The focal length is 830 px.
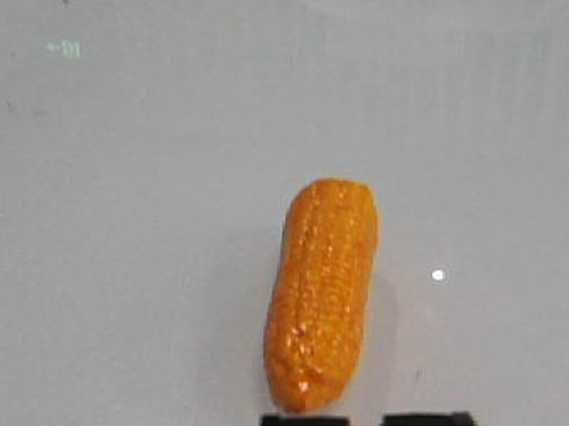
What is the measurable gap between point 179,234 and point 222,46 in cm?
26.7

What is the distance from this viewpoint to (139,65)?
24.84 inches

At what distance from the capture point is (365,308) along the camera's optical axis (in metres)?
0.35

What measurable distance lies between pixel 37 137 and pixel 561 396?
1.157ft

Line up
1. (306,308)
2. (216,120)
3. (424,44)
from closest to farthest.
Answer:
(306,308), (216,120), (424,44)

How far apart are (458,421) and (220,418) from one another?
23.0 centimetres

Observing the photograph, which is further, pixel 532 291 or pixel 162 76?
pixel 162 76

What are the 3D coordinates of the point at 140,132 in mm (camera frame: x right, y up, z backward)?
(-90, 50, -537)

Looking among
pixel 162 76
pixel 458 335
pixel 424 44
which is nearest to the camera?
pixel 458 335

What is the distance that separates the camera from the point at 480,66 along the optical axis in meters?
0.64

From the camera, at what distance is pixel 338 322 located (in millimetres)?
323

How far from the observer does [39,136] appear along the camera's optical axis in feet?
1.75

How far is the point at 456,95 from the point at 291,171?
16.2cm

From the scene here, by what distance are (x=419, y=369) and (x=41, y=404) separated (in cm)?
15.4

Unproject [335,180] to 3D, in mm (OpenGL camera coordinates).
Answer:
(24, 16, -399)

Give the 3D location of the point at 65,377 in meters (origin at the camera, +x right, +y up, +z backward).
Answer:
(-0.090, -0.068, -0.349)

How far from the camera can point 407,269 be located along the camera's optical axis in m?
0.41

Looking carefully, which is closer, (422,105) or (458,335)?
(458,335)

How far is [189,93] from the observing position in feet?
1.94

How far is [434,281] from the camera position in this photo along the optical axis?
1.319 ft

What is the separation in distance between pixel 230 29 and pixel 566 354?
0.44m

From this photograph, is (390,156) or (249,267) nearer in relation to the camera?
(249,267)

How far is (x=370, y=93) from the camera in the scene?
23.30 inches
